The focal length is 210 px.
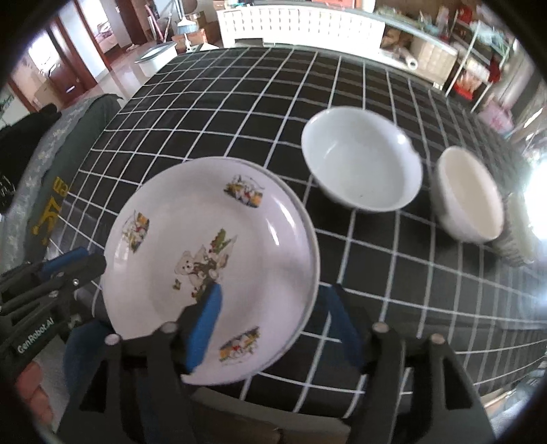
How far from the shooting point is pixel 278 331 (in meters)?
0.13

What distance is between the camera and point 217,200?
0.595ft

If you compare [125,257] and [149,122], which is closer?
[125,257]

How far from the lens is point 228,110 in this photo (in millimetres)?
260

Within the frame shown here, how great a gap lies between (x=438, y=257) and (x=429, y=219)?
0.150 ft

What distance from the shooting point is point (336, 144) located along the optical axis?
19.3cm

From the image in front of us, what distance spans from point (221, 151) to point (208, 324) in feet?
0.67

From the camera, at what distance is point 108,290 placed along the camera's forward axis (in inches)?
5.50

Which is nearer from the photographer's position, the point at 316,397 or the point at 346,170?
the point at 316,397

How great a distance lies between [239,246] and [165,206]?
85mm

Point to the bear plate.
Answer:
(212, 253)

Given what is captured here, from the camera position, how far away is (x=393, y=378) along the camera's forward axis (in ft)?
0.15

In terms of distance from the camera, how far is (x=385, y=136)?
179 millimetres

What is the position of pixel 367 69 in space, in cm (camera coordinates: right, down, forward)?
(18.9, -32.9, 29.7)

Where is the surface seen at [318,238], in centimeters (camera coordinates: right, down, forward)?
(4.2, 0.7, 19.5)

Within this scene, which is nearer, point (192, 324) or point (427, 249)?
point (192, 324)

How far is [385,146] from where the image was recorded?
0.18 m

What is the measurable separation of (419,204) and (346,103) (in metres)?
0.18
